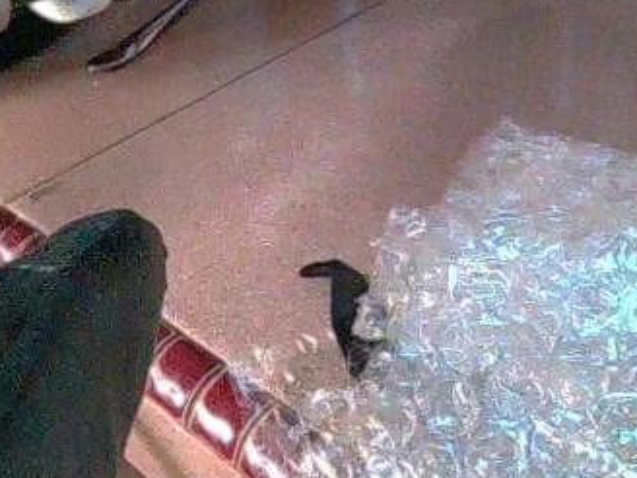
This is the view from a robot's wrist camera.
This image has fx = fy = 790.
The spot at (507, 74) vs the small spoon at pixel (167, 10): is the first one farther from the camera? No.
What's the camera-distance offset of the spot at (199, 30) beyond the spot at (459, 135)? Around 11.4 cm.
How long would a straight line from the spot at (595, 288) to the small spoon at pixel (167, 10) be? Around 32.3 cm.
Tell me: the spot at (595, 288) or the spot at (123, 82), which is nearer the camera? The spot at (595, 288).
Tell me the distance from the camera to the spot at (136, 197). Around 27.6 cm.
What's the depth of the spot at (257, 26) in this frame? Around 38.2 cm.
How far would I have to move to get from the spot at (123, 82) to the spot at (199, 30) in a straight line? Around 5.7 cm.
